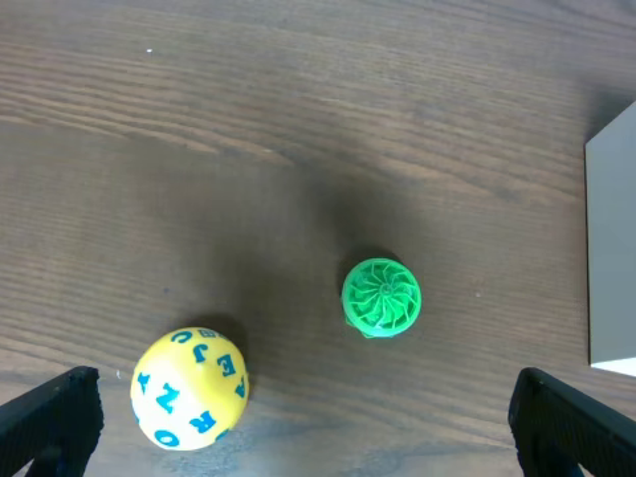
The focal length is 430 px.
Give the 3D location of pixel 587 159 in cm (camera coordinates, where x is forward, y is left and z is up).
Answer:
(35.9, -22.1, 6.5)

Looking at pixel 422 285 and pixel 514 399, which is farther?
pixel 422 285

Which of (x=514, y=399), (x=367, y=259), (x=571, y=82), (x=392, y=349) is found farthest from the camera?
(x=571, y=82)

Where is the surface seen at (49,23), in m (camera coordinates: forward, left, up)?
(0.378, 0.244, 0.196)

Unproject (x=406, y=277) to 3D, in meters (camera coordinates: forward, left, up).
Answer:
(0.285, -0.057, -0.026)

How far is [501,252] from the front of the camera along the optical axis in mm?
329

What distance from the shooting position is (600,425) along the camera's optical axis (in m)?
0.07

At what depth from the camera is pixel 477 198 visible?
0.34 m

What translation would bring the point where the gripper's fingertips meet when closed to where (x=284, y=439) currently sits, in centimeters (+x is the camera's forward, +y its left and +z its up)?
(17.5, 1.7, -9.3)

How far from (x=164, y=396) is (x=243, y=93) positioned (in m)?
0.25

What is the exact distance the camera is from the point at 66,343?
0.915 ft

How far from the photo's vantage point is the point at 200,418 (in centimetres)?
21.5

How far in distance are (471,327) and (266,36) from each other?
303mm

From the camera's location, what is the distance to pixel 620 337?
277mm

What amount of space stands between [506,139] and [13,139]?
0.40 m

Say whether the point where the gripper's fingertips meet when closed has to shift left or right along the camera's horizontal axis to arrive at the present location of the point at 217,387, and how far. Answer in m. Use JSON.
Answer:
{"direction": "left", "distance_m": 0.048}

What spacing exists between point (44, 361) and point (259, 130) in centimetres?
22.8

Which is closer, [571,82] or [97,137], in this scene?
[97,137]

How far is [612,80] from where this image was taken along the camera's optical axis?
15.77 inches

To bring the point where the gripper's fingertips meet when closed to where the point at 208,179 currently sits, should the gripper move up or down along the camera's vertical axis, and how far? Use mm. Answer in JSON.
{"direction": "up", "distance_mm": 80}

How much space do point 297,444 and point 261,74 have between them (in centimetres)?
29.4

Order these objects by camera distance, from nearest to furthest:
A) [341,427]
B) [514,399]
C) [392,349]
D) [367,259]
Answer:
[514,399]
[341,427]
[392,349]
[367,259]

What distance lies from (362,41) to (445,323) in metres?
0.26

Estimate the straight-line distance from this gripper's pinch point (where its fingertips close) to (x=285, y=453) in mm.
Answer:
199

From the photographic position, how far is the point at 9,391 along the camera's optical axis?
0.871 feet

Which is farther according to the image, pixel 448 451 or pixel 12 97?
pixel 12 97

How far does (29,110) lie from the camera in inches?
13.48
